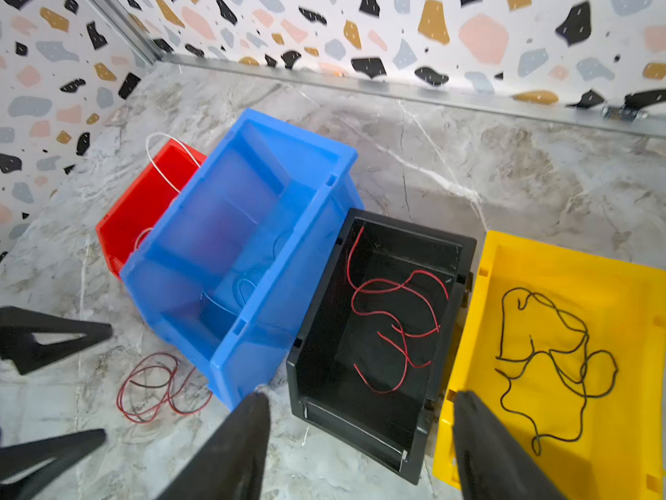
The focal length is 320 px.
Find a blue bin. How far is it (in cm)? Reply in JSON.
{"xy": [220, 275], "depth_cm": 37.6}
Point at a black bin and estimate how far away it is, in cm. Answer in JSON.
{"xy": [328, 331], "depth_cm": 30.3}
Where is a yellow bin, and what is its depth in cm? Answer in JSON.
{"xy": [605, 470], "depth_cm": 22.2}
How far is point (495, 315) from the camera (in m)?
0.306
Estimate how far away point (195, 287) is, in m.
0.354
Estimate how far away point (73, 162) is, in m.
0.651
